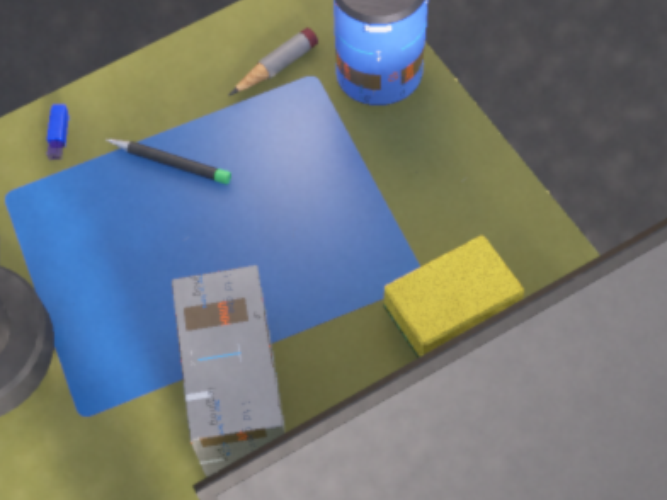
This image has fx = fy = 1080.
**If I'm looking through this camera, how far away is the marker near column 279, row 58 in cm?**
About 95.0 cm

**Which is farther out, the spot at column 9, row 284 or the spot at column 176, row 67?**
The spot at column 176, row 67

**I need the actual distance from the marker near column 279, row 58 to the can near column 380, row 26, not the on-screen one. Report lengths in cm.**
About 13.0 cm

**Along the viewing direction, how far away is the sponge near column 451, row 295 in cm?**
About 81.3 cm

**The can near column 380, row 26 — depth in cm?**
About 85.0 cm

